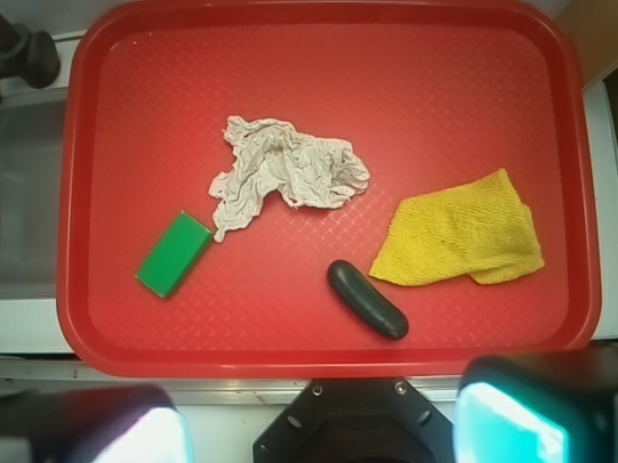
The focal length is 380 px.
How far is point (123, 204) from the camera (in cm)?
27.9
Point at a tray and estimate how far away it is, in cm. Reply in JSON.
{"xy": [320, 347], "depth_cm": 27.5}
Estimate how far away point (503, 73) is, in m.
0.298
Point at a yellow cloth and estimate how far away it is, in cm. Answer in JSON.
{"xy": [460, 233], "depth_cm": 26.1}
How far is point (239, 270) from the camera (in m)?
0.276
